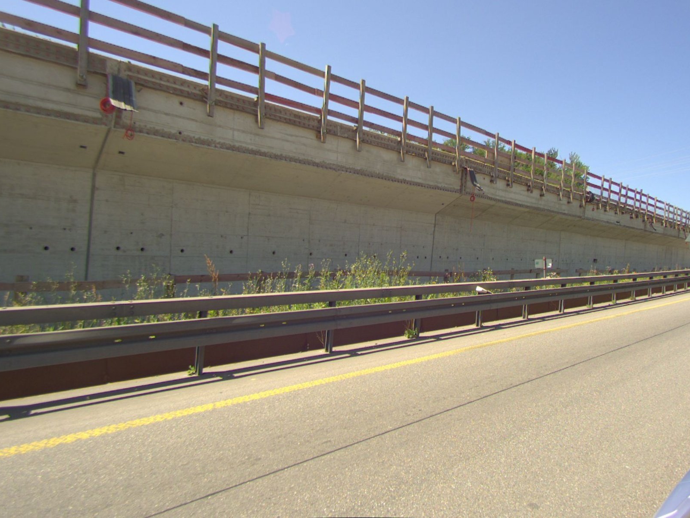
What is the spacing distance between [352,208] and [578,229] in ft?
49.7

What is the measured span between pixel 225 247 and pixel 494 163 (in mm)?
9611

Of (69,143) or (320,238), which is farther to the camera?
(320,238)

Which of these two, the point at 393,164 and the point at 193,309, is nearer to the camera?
the point at 193,309

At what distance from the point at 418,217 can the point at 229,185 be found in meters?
6.54

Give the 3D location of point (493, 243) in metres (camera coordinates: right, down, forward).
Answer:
(5.97, -0.61, 16.92)

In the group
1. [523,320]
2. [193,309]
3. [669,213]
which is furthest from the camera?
[669,213]

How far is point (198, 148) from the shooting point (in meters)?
8.54

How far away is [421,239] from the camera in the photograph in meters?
14.2

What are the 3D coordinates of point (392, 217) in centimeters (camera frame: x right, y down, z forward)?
(149, -124, 1329)

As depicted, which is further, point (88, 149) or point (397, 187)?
point (397, 187)

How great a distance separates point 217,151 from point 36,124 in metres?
2.93

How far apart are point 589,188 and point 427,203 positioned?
35.3ft

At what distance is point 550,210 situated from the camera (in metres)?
17.7

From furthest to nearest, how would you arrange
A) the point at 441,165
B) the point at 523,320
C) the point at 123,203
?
the point at 441,165, the point at 523,320, the point at 123,203

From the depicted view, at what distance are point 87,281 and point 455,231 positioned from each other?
11388mm

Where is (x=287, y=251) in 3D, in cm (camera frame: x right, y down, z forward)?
(-145, -19, 1103)

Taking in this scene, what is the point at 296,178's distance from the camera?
10.4 meters

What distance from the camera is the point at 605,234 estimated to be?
80.0 feet

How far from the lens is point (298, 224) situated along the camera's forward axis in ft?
36.6

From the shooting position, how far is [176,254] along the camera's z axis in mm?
9316

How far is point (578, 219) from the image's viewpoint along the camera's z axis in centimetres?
2018

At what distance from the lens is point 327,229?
11.8 metres
